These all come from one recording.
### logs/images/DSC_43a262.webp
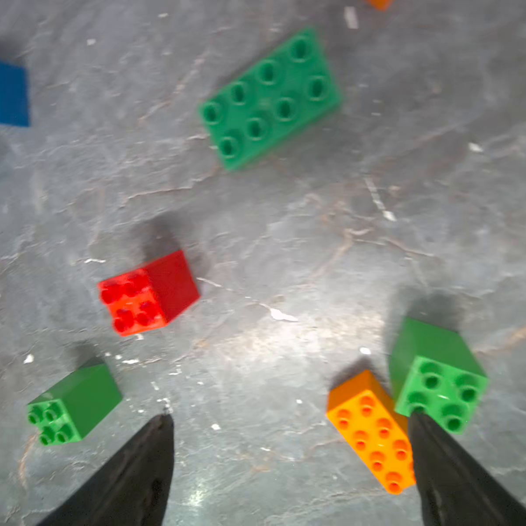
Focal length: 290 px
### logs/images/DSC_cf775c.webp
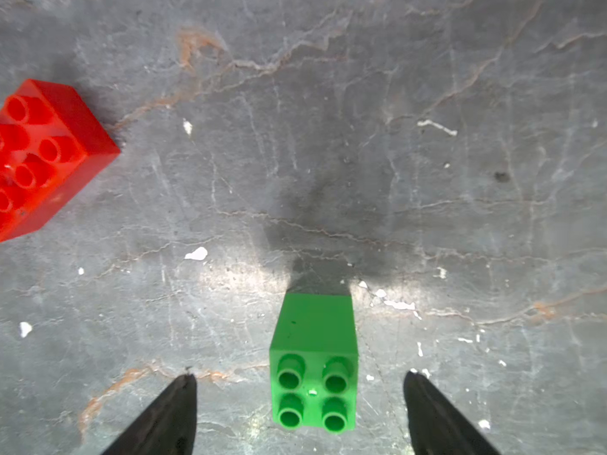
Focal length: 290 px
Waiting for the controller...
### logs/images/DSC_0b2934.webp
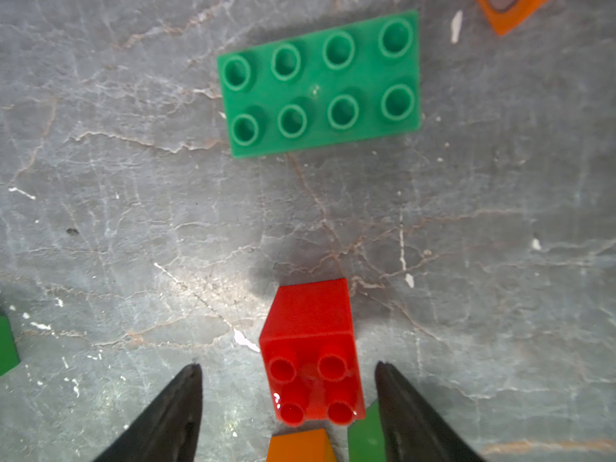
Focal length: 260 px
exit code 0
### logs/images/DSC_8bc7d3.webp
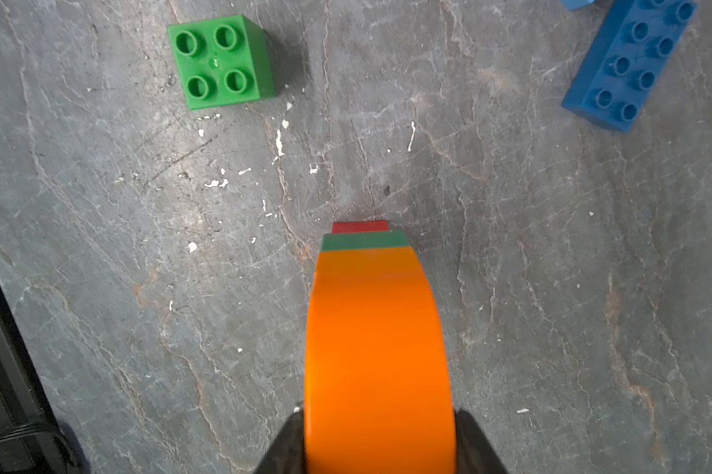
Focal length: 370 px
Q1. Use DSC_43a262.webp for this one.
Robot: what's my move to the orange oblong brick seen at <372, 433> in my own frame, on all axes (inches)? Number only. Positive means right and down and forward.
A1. [1.8, 2.9, 2.0]

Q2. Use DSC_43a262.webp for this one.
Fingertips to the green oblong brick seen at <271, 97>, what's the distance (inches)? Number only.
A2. 5.1

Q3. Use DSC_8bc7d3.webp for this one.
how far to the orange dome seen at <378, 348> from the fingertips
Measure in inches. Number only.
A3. 1.0

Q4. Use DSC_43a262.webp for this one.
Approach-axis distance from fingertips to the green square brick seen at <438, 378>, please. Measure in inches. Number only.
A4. 1.4

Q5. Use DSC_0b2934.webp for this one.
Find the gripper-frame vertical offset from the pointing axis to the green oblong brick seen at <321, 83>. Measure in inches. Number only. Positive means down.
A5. -3.5

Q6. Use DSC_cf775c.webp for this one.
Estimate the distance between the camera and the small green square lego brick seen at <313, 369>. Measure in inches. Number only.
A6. 4.0

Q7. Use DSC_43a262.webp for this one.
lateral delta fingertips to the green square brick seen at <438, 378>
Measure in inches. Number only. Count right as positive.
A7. 2.6

